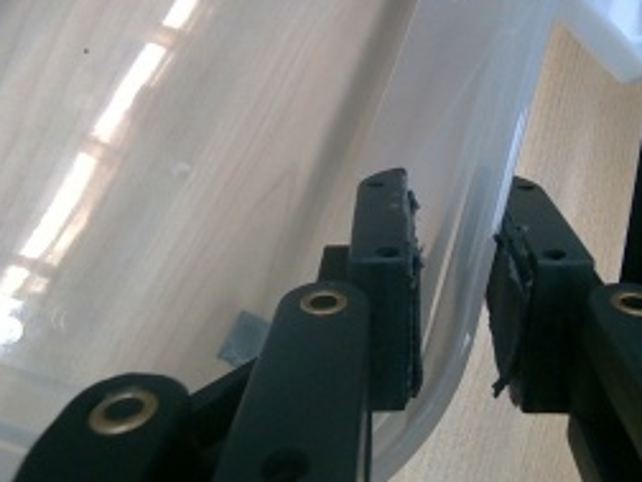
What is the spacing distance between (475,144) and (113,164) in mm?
129

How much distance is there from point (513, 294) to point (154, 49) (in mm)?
163

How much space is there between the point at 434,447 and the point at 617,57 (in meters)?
0.124

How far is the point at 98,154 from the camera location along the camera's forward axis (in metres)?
0.186

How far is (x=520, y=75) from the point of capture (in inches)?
3.70

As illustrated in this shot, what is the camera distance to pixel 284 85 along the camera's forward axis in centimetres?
19.9

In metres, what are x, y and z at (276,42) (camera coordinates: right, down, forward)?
(-0.015, -0.073, 0.204)

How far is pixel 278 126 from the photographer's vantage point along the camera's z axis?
194 mm

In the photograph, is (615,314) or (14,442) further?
(14,442)

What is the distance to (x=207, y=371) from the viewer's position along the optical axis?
169 mm

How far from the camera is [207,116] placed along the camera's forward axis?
19.3 centimetres

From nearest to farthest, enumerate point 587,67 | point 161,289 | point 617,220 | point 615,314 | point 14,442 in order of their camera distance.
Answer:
1. point 615,314
2. point 14,442
3. point 161,289
4. point 617,220
5. point 587,67

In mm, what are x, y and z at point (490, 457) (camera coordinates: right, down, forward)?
(53, 67, 167)

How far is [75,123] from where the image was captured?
7.41 inches

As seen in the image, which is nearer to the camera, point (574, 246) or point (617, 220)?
point (574, 246)

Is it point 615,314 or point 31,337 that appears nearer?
point 615,314

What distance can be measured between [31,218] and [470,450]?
0.149 m

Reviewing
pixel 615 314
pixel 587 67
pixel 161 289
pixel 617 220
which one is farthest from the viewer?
pixel 587 67

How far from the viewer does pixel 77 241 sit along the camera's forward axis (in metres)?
0.177

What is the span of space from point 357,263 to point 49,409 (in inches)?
4.79

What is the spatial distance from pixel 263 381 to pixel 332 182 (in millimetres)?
133

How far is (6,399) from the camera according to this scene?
163mm

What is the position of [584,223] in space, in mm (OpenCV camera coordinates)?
(98, -7, 194)
